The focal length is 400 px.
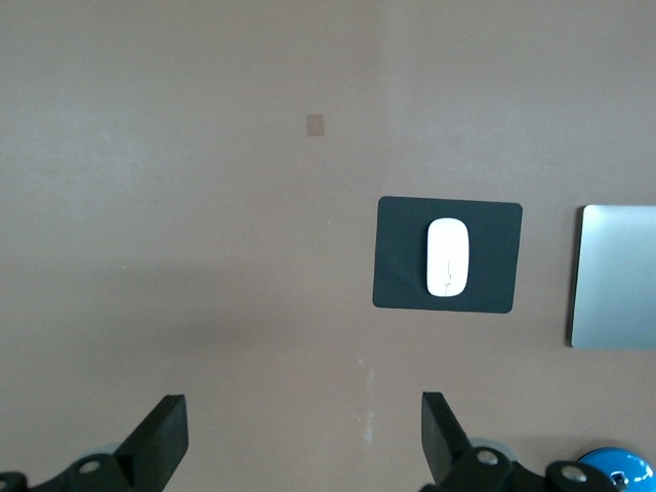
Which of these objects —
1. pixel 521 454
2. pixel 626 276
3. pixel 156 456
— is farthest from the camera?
pixel 521 454

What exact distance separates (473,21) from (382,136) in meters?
0.19

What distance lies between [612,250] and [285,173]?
1.584ft

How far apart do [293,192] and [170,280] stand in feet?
0.73

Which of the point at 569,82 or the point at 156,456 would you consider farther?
the point at 569,82

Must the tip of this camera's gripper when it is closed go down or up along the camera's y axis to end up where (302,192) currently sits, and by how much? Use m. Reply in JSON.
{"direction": "up", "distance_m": 0.145}

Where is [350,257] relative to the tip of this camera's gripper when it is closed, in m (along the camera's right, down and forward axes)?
(0.037, -0.052, 0.411)

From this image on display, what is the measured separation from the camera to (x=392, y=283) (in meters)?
0.58

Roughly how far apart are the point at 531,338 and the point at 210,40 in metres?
0.62

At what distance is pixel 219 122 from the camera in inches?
21.62

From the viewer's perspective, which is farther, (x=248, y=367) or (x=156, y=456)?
(x=248, y=367)

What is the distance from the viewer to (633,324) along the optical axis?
1.916ft

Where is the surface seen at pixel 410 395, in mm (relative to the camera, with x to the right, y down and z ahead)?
(120, 220, 602)

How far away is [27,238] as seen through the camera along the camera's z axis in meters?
0.57

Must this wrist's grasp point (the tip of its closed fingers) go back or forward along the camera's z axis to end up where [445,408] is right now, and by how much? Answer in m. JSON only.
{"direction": "back", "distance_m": 0.030}

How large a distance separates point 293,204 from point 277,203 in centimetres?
2.3

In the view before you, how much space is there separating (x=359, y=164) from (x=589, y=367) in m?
0.46

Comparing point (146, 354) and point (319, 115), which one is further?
point (146, 354)

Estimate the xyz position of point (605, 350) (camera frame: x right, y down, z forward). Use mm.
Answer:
(413, 150, 592)

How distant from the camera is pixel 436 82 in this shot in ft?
1.77

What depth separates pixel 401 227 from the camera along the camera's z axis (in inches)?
22.40

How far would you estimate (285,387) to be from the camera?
601 mm

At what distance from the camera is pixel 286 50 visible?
53.6 cm

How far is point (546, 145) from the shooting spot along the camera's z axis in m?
0.55

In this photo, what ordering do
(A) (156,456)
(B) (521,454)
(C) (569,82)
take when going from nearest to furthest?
(A) (156,456)
(C) (569,82)
(B) (521,454)

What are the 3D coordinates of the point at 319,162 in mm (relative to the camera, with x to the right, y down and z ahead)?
(-17, -123, 556)

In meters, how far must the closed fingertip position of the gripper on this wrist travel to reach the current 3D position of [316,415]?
0.48
